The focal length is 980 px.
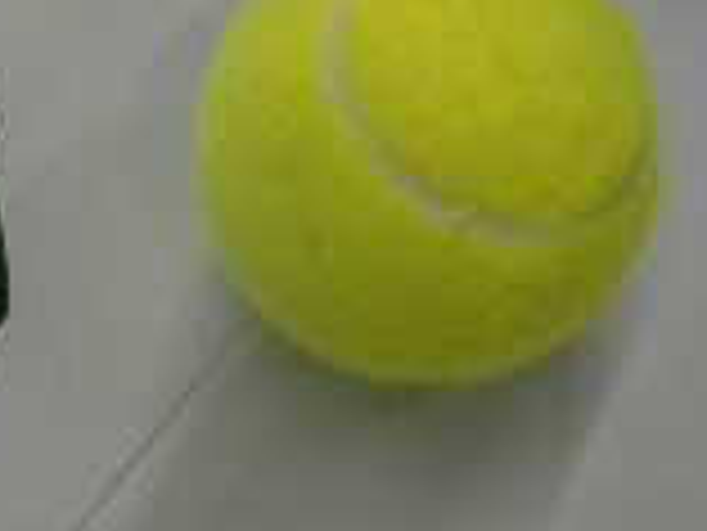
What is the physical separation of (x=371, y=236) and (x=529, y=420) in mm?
57

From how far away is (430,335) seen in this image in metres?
0.121

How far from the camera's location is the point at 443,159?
0.111 metres

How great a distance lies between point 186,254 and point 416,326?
0.056 m

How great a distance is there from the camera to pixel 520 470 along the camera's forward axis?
0.152 metres

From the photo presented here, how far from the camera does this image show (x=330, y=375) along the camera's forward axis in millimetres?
156

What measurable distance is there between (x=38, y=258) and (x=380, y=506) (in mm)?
67

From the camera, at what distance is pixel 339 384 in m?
0.156

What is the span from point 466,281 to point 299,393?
0.156ft

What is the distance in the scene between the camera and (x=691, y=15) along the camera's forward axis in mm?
206

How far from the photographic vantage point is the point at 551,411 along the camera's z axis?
0.158 meters

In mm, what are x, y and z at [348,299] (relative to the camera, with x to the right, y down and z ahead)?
(0, 4, 120)

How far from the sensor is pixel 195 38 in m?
0.185

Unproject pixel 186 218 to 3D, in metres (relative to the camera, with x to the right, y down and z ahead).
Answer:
(-0.028, -0.008, 0.166)

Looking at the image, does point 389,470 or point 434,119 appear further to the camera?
point 389,470

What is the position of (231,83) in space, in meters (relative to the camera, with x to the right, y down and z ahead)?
(-0.015, -0.023, 0.123)

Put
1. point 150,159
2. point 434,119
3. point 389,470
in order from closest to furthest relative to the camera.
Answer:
point 434,119 → point 389,470 → point 150,159

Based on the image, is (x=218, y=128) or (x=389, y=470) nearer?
(x=218, y=128)

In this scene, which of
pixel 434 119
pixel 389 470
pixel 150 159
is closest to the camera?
pixel 434 119

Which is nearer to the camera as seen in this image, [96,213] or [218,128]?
[218,128]

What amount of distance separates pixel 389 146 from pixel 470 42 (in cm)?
1.6

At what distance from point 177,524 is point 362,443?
1.17 inches

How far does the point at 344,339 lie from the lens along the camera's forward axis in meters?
0.126
